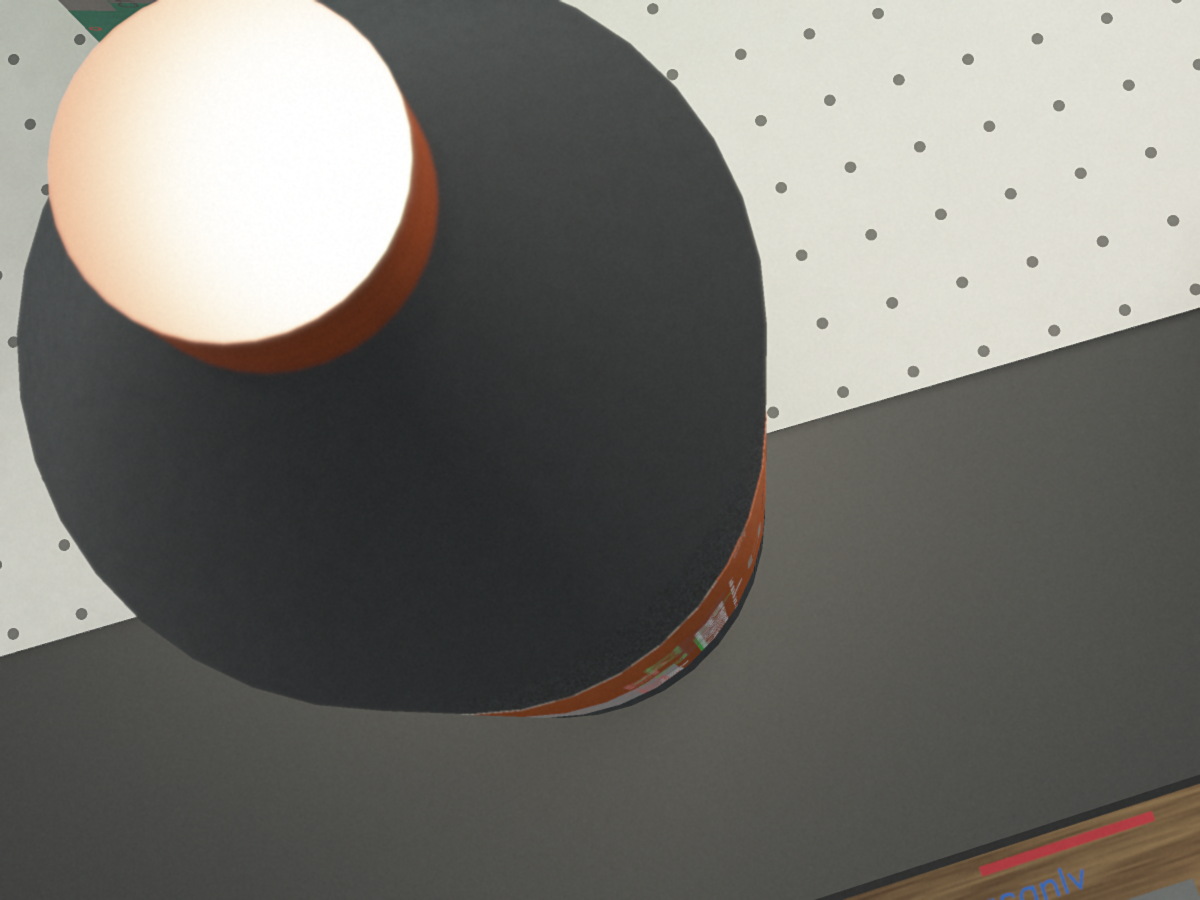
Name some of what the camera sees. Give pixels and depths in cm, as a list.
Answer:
- bottle (400, 352): 20.5 cm

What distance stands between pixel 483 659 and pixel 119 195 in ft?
0.272

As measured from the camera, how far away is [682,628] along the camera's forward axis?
340mm

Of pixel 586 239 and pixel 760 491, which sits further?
pixel 760 491

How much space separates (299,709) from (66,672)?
0.174ft

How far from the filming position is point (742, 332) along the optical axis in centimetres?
25.3

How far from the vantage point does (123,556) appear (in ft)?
0.819

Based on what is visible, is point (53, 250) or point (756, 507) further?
point (756, 507)

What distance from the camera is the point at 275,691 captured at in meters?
0.256

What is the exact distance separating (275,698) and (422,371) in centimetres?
29.5

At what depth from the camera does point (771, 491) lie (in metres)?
0.490

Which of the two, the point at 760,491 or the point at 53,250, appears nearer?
the point at 53,250

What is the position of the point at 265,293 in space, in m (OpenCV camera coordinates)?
(-0.027, -0.013, 0.181)

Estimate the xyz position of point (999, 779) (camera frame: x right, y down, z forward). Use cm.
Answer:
(8.5, 7.0, 47.9)

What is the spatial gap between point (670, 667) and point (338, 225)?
237 mm

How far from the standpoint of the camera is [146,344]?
21.2 centimetres

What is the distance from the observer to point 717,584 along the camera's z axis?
1.111 ft

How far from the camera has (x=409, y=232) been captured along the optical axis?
0.187 metres
